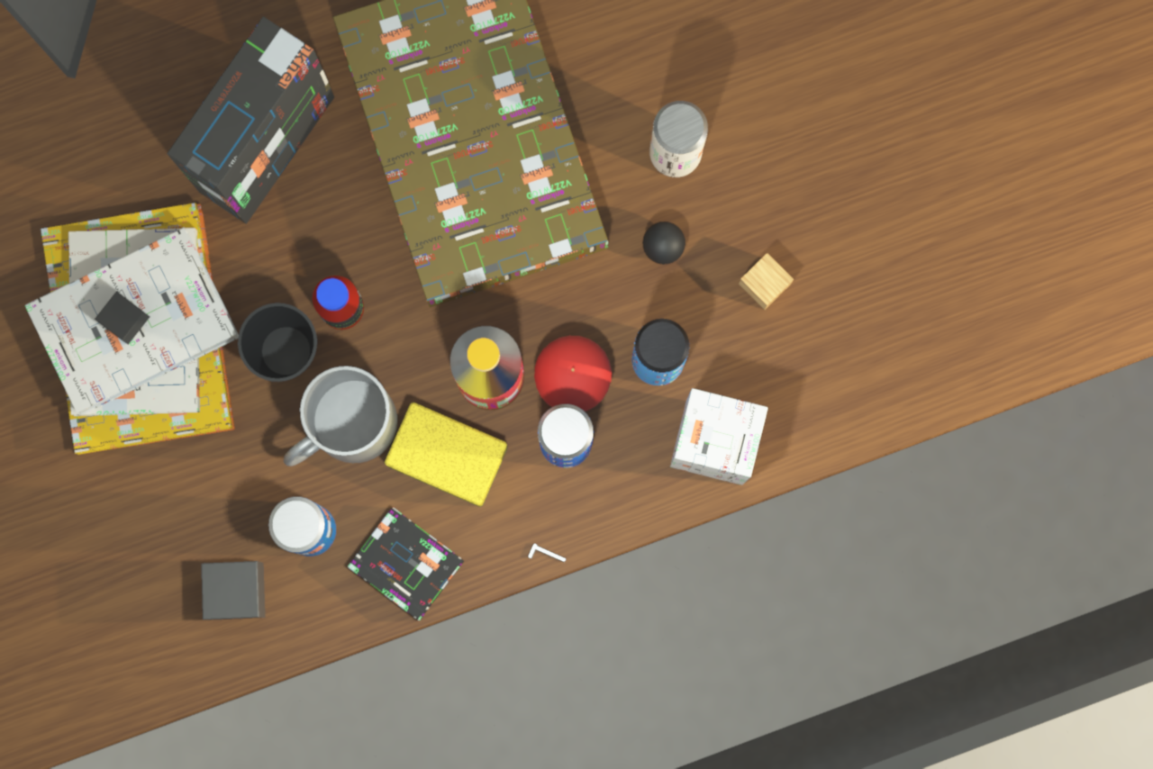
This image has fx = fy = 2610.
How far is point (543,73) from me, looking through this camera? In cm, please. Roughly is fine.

263 cm

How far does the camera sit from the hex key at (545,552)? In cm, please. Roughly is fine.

263 cm

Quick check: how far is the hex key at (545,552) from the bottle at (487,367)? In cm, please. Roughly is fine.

27 cm

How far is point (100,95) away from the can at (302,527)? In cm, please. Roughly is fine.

52 cm

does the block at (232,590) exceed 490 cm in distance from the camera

no

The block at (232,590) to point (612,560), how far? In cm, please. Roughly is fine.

102 cm

